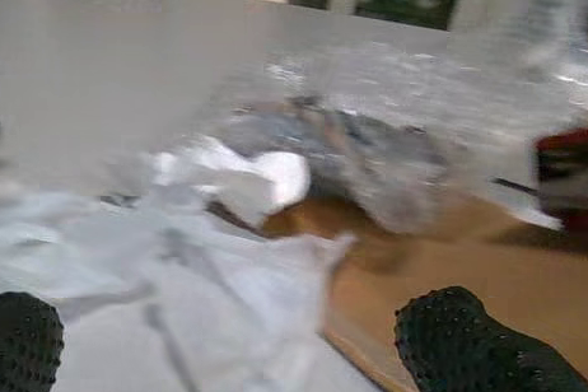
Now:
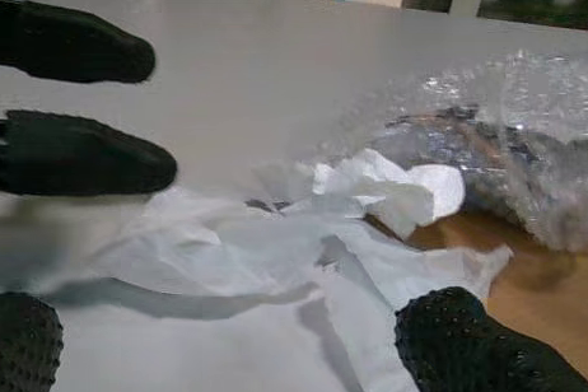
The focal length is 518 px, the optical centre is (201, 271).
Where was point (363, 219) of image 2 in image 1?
[208, 210]
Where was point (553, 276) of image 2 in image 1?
[393, 258]
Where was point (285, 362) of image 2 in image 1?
[122, 366]
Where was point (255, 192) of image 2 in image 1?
[107, 186]
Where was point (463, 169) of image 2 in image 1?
[309, 156]
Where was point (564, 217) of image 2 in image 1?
[400, 200]
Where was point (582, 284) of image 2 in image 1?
[418, 264]
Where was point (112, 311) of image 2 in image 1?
out of view
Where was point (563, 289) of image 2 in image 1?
[401, 270]
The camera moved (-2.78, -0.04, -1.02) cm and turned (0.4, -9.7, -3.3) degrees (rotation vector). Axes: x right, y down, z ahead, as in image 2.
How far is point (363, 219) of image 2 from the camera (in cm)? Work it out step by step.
In image 1: (208, 210)
Lens distortion: small
Without the rotation = (208, 210) rotated by (-0.4, 9.7, 3.3) degrees = (300, 216)
Disparity in x = 300 − 363 = -63 px
Pixels from centre = 300 − 201 = 99 px
Depth = (focal length × move right − pixels from centre × move ahead) ÷ disparity = (518 × (-2.78) − 99 × (-1.02)) ÷ (-63) = (-1440.04 − (-100.98)) ÷ (-63) = -1339.06 ÷ (-63) = 21.3 cm
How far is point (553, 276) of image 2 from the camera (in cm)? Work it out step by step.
In image 1: (393, 258)
Lens distortion: small
Without the rotation = (393, 258) rotated by (-0.4, 9.7, 3.3) degrees = (501, 275)
Disparity in x = 501 − 553 = -52 px
Pixels from centre = 501 − 201 = 300 px
Depth = (focal length × move right − pixels from centre × move ahead) ÷ disparity = (518 × (-2.78) − 300 × (-1.02)) ÷ (-52) = (-1440.04 − (-306)) ÷ (-52) = -1134.04 ÷ (-52) = 21.8 cm
